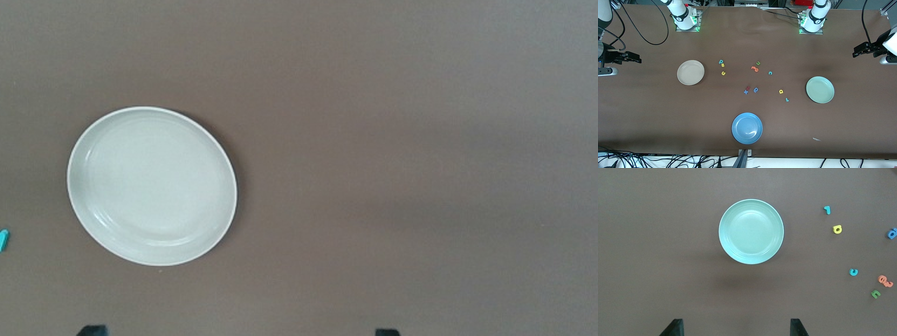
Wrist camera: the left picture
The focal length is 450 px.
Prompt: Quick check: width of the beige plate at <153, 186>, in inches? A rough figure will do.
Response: 8 in.

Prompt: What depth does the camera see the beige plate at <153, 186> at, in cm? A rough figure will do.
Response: 55 cm.

